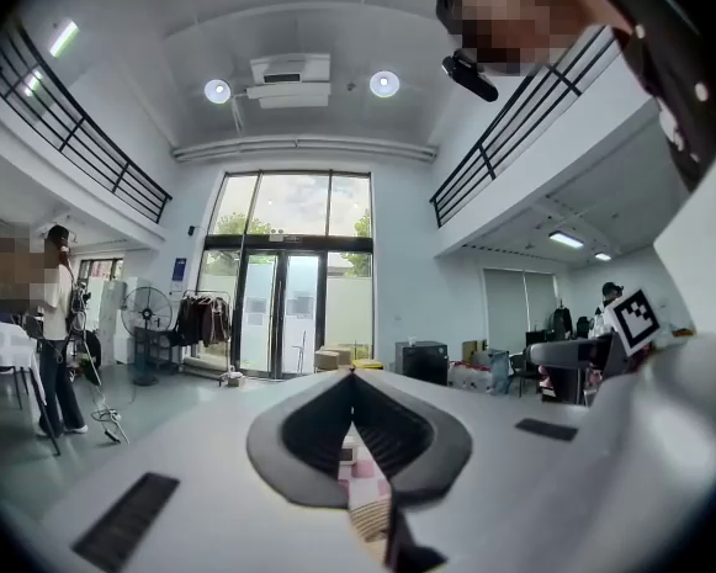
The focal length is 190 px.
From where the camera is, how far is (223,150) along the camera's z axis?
289.7cm

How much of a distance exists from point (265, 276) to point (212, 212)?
201.1cm

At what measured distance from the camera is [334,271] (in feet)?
11.250

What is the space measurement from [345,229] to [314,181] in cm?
139.4

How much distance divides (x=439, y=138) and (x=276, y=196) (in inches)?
147.42

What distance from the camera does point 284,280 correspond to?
10.670 ft

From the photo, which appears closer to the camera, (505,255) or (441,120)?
(441,120)

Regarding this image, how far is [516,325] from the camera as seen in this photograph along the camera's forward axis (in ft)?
11.398

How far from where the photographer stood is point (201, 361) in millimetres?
2581

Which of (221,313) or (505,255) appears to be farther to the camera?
(505,255)

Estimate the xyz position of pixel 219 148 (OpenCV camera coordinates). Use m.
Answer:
(-3.050, -3.062, 2.872)

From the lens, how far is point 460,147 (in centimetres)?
263.2

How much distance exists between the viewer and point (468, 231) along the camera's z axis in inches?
96.21

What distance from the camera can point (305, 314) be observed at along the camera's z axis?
322.7 centimetres

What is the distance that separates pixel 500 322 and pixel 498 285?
2.631ft

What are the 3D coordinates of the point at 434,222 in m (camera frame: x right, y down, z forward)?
(1.599, -1.317, 3.590)

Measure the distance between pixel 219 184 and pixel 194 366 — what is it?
391.4 cm

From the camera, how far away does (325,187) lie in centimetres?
369.0

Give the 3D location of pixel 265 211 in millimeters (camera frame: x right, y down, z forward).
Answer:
(-1922, -1565, 3419)

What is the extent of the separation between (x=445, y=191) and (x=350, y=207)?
6.411 ft
